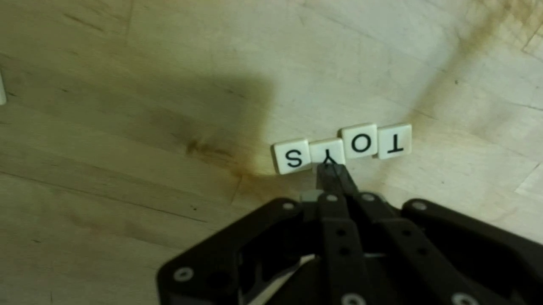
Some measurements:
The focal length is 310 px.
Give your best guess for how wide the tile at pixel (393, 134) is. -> around 19 mm
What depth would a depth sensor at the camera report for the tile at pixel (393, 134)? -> around 169 mm
